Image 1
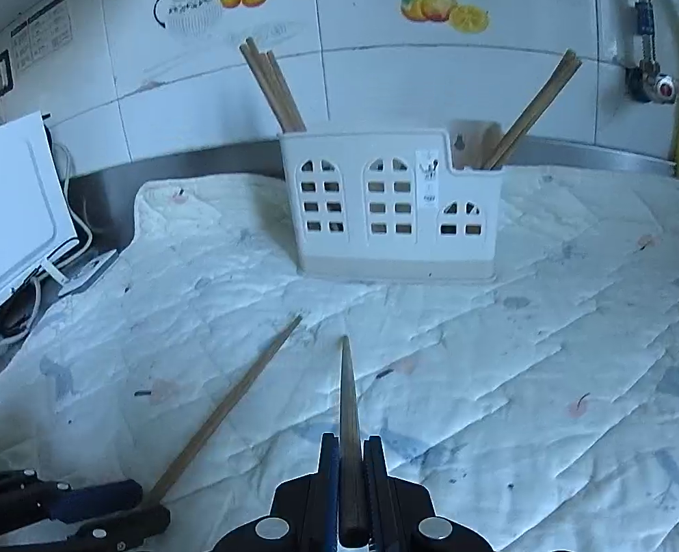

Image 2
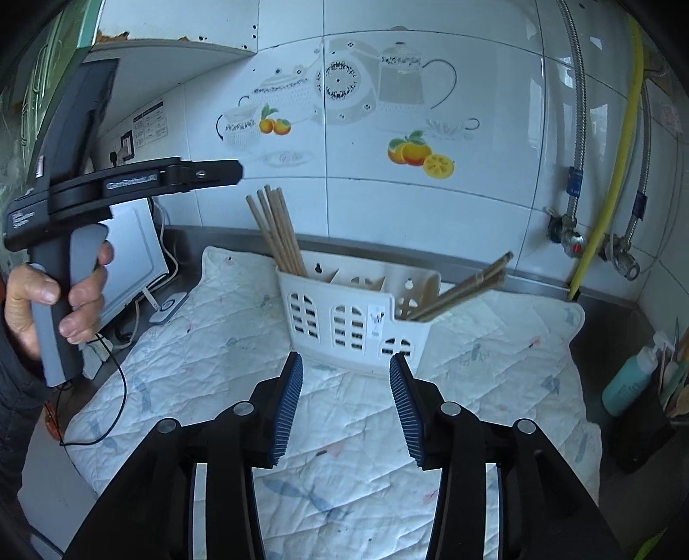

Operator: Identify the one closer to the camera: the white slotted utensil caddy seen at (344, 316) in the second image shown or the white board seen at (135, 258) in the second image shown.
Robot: The white slotted utensil caddy.
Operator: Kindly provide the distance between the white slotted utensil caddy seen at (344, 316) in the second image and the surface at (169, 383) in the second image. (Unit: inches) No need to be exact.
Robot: It's about 12 inches.
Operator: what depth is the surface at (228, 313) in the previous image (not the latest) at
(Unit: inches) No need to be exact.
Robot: Approximately 15 inches.
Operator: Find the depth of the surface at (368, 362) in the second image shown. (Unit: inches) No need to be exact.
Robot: The surface at (368, 362) in the second image shown sits about 14 inches away.
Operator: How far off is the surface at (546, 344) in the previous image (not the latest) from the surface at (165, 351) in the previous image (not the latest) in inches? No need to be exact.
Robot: Around 12 inches.
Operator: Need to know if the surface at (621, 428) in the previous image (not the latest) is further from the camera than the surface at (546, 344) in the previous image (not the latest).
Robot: Nope.
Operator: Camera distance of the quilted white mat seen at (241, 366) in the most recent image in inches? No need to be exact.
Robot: 14 inches or so.
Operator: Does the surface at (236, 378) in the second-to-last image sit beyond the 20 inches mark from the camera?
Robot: Nope.
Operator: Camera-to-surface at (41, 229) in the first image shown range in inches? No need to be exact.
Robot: Looks like 21 inches.
